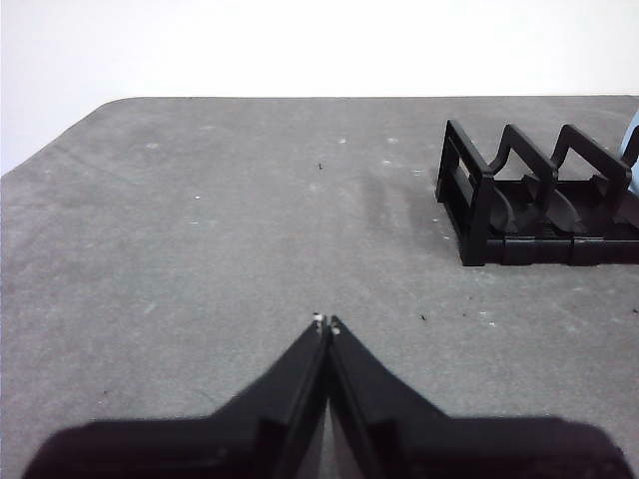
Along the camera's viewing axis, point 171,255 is 362 mm out.
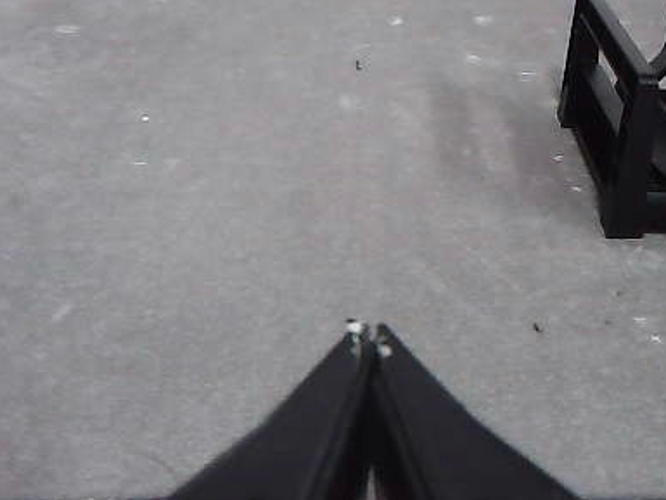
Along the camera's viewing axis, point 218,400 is 278 mm out.
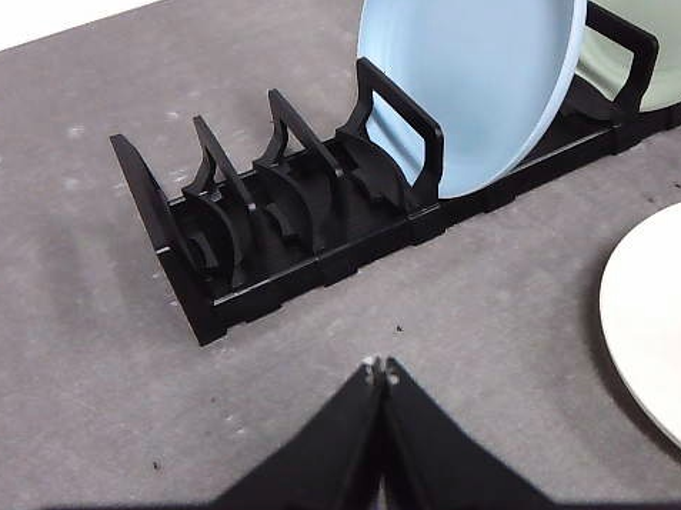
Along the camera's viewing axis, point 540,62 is 354 mm out.
